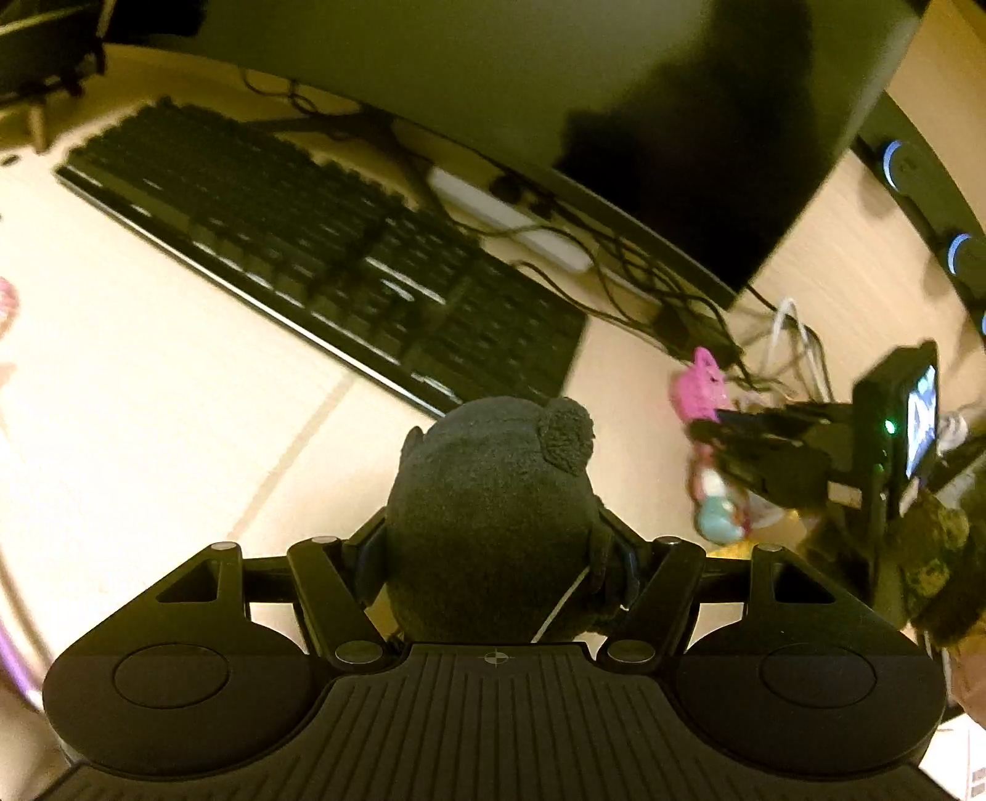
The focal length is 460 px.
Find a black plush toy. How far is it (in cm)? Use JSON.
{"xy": [494, 512], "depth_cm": 10.6}
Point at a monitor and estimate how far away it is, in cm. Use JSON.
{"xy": [693, 126], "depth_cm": 26.3}
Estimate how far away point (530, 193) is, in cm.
43.1
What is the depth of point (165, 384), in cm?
18.6
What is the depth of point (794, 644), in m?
0.05
